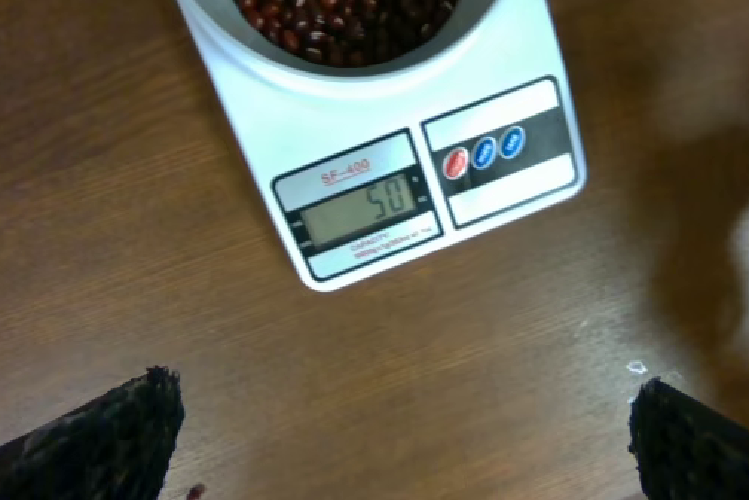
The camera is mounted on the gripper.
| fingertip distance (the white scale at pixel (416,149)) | 15.0 cm |
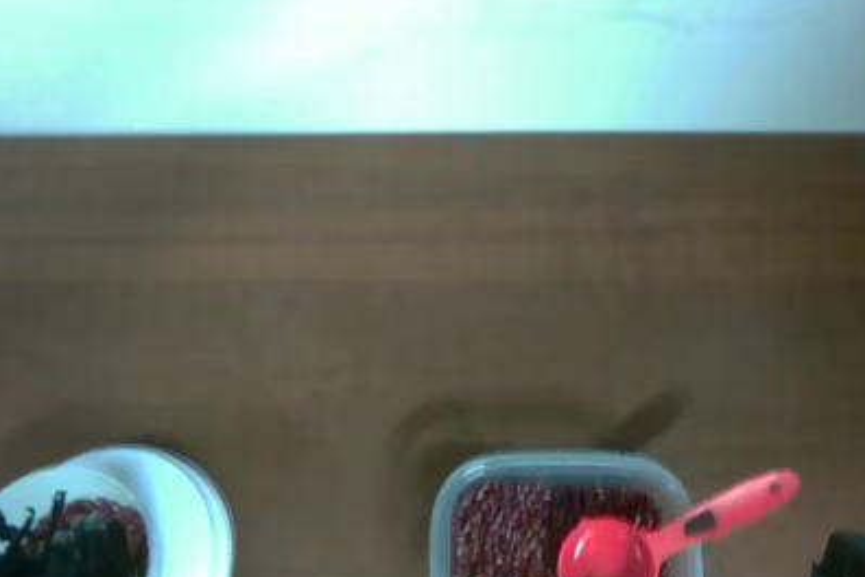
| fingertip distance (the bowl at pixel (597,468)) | 37.1 cm |
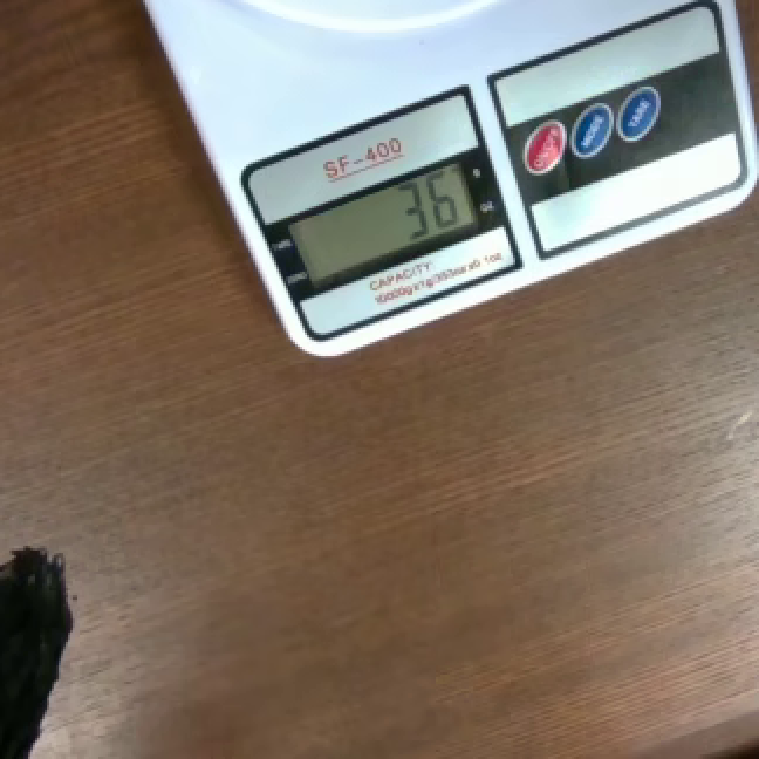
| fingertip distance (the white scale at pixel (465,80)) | 15.6 cm |
